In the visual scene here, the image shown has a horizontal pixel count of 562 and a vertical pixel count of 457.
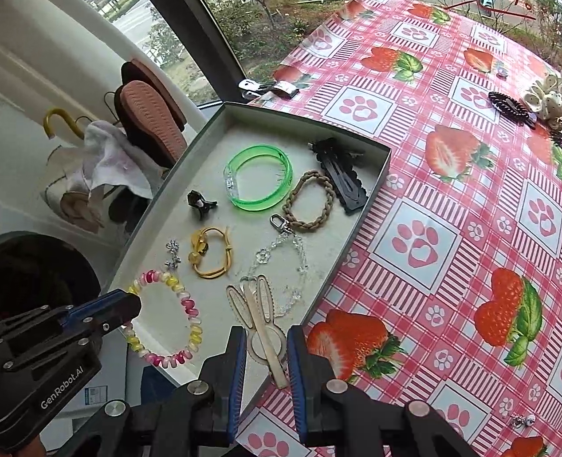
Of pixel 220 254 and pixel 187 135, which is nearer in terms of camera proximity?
pixel 220 254

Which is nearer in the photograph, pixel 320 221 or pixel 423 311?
pixel 423 311

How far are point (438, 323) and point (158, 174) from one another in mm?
588

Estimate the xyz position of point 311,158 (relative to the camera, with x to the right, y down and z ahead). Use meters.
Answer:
(0.033, -0.075, 0.287)

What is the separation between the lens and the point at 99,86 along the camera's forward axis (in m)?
0.531

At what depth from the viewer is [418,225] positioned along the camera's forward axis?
0.238 metres

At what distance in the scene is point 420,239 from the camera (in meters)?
0.233

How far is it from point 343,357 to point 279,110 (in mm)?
301

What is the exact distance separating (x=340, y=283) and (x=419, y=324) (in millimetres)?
83

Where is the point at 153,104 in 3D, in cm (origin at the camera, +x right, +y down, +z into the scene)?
(-24.9, -26.0, 46.8)

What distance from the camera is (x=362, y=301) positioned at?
0.229m

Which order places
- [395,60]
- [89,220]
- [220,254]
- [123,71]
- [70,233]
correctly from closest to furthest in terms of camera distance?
[220,254] → [395,60] → [123,71] → [89,220] → [70,233]

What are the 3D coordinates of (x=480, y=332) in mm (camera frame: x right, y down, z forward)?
(185, 86, 187)

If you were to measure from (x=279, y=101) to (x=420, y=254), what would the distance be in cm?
26.2

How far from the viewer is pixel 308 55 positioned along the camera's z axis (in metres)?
0.363

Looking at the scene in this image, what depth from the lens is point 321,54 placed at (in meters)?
0.364

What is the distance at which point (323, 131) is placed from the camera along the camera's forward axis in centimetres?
27.3

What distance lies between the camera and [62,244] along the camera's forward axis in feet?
1.746

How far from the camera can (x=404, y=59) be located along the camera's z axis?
0.321m

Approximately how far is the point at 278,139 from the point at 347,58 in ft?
0.623

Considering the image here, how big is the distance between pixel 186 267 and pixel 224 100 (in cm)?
70.4

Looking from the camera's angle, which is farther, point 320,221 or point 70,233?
point 70,233

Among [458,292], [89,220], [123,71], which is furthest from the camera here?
[89,220]
